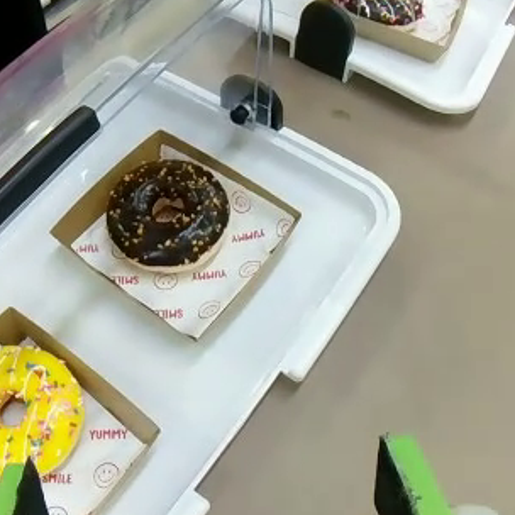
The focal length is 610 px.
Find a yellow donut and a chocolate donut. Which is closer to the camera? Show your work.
Yellow donut: at (7, 375), depth ≈ 39.4 cm
Chocolate donut: at (168, 207), depth ≈ 45.4 cm
Comparison: 39.4 < 45.4
Closer: yellow donut
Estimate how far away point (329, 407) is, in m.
0.416
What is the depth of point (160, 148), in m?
0.499
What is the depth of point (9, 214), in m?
0.269
